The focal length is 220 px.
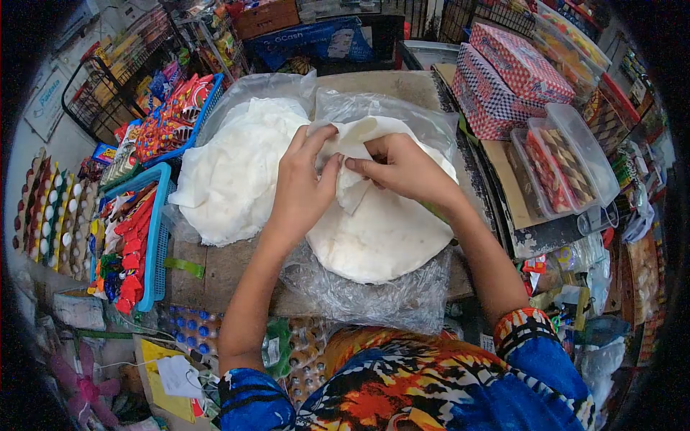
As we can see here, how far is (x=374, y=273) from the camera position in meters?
0.28

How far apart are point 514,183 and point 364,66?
68.78 inches

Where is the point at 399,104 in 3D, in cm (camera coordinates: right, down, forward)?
(9.9, -20.8, 35.7)

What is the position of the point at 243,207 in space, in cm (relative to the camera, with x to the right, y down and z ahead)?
(-15.3, -1.6, 31.0)

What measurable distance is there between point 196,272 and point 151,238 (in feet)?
0.36

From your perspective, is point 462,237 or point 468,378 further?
point 462,237

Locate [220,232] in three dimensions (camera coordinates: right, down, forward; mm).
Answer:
(-202, 22, 321)

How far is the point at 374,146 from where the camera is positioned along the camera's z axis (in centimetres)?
24.3

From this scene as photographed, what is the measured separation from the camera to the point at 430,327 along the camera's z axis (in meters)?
0.26

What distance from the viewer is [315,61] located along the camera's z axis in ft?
4.94

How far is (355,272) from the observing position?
282 millimetres

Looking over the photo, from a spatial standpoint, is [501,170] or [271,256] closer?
[271,256]

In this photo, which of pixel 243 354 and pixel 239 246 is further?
pixel 239 246

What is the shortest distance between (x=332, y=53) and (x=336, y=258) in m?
1.83

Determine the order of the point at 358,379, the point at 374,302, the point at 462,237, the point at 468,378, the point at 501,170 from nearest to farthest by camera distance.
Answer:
the point at 468,378 < the point at 358,379 < the point at 462,237 < the point at 374,302 < the point at 501,170

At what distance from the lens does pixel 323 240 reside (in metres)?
0.30

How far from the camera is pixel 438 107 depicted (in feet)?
1.29

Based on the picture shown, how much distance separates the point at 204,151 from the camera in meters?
0.34

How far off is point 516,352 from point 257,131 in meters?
0.51

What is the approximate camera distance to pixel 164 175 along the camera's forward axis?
0.32 metres

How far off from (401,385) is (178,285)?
1.309ft

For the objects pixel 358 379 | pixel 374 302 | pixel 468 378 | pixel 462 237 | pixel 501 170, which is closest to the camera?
pixel 468 378

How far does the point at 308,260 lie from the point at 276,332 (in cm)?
37.1
